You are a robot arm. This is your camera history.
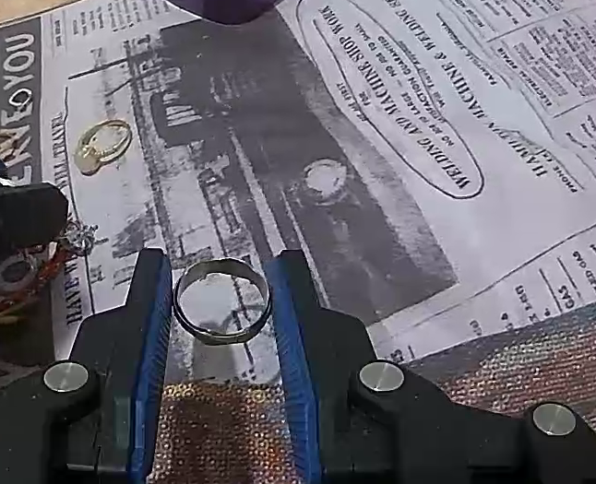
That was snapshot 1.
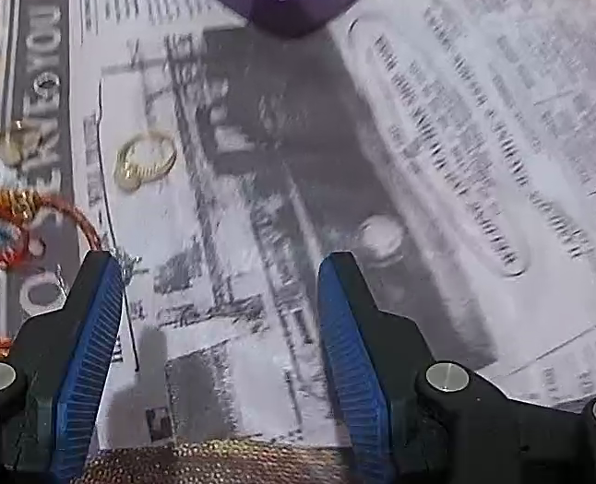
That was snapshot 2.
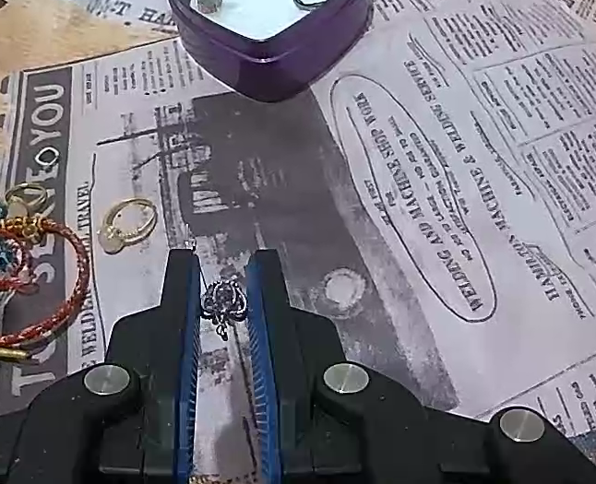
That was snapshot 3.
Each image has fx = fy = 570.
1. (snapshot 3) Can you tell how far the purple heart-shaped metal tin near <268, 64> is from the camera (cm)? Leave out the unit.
23.0
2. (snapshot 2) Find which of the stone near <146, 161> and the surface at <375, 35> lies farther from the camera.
surface at <375, 35>
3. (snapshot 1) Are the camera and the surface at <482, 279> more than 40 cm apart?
Nope.
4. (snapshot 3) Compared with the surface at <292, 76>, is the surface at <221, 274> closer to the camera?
Yep.
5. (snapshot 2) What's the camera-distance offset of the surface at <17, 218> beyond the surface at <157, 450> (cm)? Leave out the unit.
3.4
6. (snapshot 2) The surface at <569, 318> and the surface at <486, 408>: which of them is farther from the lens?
surface at <569, 318>
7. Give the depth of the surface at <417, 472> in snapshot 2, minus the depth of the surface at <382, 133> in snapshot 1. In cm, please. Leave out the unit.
-11.6
